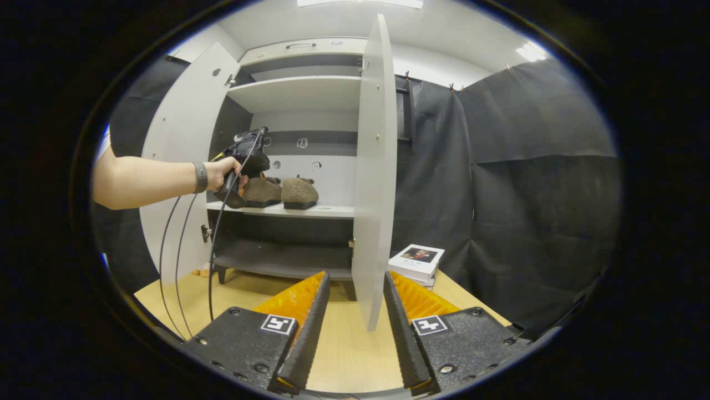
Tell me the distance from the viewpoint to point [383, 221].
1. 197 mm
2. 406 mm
1
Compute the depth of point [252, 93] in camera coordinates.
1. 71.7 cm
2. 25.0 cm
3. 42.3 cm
3
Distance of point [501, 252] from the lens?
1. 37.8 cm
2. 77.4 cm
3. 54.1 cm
2
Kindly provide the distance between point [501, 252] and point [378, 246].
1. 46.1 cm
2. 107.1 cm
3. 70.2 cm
2
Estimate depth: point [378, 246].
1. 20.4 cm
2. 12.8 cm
1
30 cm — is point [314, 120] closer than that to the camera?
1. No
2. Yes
1
